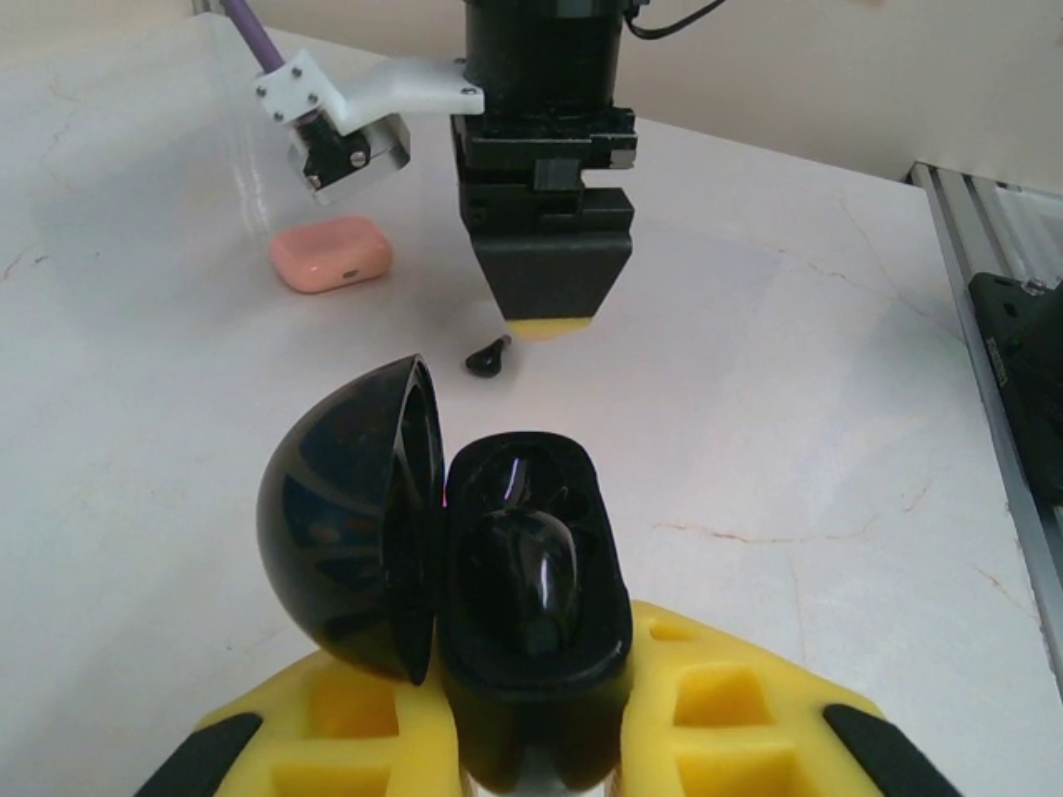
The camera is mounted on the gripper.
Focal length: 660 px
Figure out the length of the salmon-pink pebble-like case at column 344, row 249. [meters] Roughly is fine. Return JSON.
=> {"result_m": 0.06}
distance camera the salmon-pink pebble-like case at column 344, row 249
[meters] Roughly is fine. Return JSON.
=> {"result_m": 0.33}
